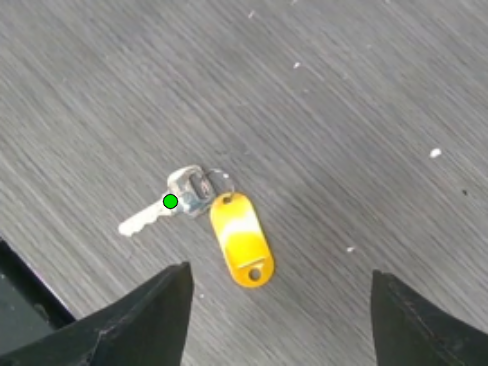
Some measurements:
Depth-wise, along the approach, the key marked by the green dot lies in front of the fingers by 85 mm.
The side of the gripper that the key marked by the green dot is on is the left.
